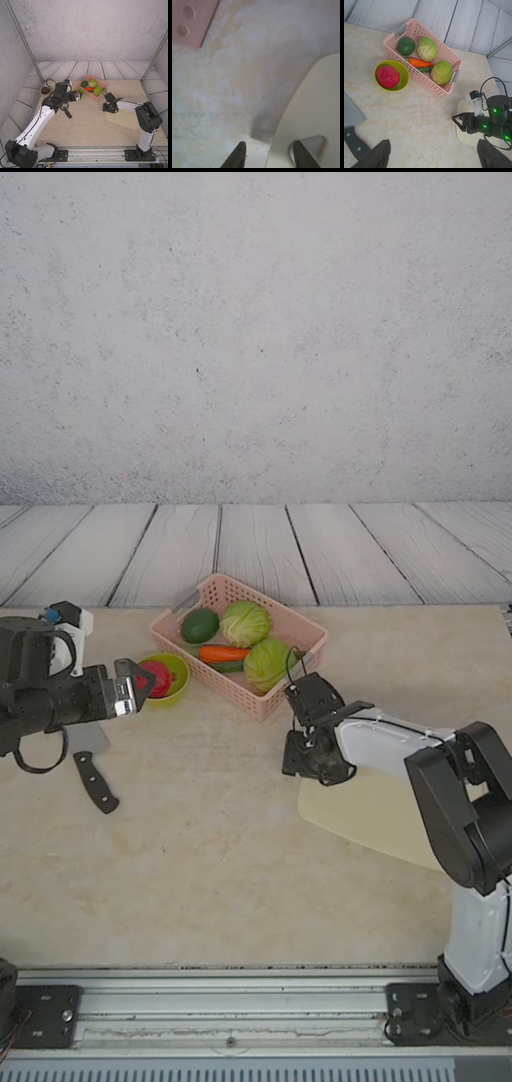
depth from camera for the spot at pixel column 290, row 36
1. 8.0 centimetres 2. 11.4 centimetres 3. 22.8 centimetres 4. 16.1 centimetres
Answer: 1
Tell me how far into the scene the spot at pixel column 293, row 43 sits, measured from the camera.
1. 3.9 centimetres 2. 8.0 centimetres
Answer: 2
Please report the distance between the lens and the spot at pixel column 272, row 124.
1. 25.6 centimetres 2. 5.6 centimetres 3. 9.2 centimetres 4. 15.4 centimetres
Answer: 3
Check: the spot at pixel column 285, row 26 nearer than 12 centimetres to camera?
1. No 2. Yes
Answer: 2
Please verify whether the lens is less than 8 centimetres from the spot at pixel column 225, row 81.
1. Yes 2. No
Answer: 2
depth of the spot at pixel column 196, row 132
1. 13.0 centimetres 2. 63.7 centimetres 3. 37.5 centimetres 4. 22.1 centimetres
Answer: 1
Give me the direct distance from the spot at pixel column 272, row 124 to the spot at pixel column 291, row 20.
1. 9.1 centimetres 2. 2.4 centimetres 3. 4.6 centimetres
Answer: 1
